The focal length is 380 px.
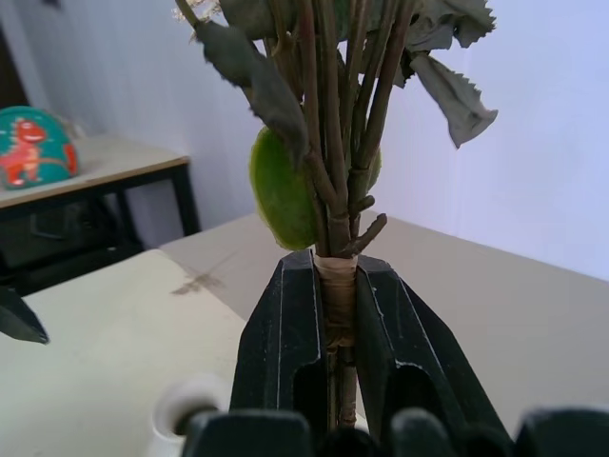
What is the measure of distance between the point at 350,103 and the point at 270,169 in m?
0.021

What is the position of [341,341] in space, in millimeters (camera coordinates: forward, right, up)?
(84, 9, -25)

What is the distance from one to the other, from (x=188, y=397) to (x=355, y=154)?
0.691 feet

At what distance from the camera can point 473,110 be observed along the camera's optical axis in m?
0.087

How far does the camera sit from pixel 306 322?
6.5cm

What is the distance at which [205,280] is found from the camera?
612 mm

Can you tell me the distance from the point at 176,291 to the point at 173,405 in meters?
0.378

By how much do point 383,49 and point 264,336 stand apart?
60 mm

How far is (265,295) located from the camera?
77 mm

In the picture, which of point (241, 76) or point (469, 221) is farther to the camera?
point (469, 221)

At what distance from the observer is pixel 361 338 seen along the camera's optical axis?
0.077 meters

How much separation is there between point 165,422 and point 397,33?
23.4cm

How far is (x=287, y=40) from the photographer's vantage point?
0.233 feet

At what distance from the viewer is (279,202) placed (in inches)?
3.11

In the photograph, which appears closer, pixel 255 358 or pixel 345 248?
pixel 255 358

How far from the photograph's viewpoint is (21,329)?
219 mm

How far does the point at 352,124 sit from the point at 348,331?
0.148 feet

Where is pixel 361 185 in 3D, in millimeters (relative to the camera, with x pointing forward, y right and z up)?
(80, 13, 9)

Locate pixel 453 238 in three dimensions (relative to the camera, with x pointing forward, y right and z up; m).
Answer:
(0.664, 0.273, -0.019)

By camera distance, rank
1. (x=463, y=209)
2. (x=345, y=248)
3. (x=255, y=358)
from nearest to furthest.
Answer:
(x=255, y=358) < (x=345, y=248) < (x=463, y=209)

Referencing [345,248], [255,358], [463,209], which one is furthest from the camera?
[463,209]

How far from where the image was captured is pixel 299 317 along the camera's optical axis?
6.7 cm
